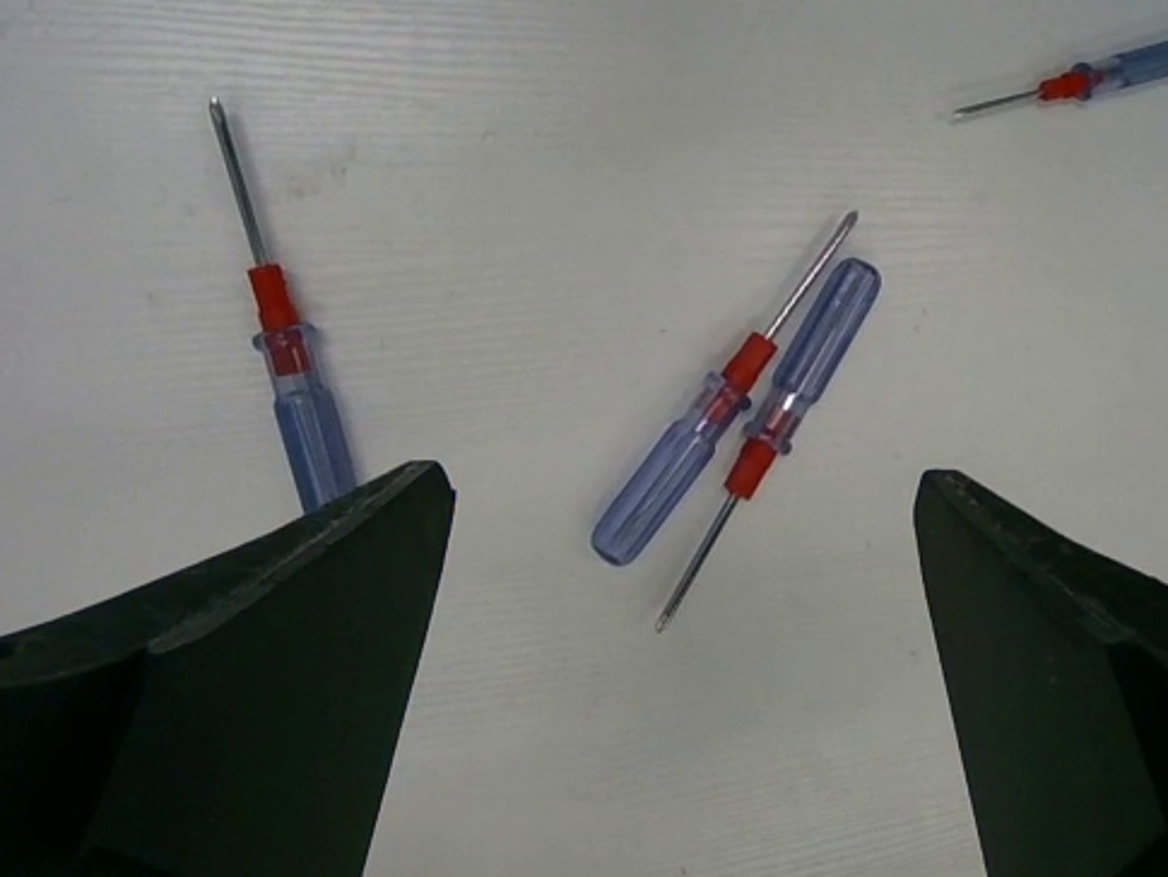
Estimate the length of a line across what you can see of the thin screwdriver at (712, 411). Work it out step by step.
Real size: about 16.5 cm
Opposite edges: (603, 558), (859, 217)
Size in the image = sqrt((859 - 603)^2 + (558 - 217)^2) = 426 px
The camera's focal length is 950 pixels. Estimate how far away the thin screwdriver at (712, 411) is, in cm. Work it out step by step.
Depth = focal length * real size / size in the image = 950 * 16.5 / 426 = 36.8 cm
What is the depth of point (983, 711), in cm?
11.6
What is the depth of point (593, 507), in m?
0.36
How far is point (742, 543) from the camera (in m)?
0.38
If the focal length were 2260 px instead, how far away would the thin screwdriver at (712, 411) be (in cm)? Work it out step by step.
Depth = focal length * real size / size in the image = 2260 * 16.5 / 426 = 87.5 cm
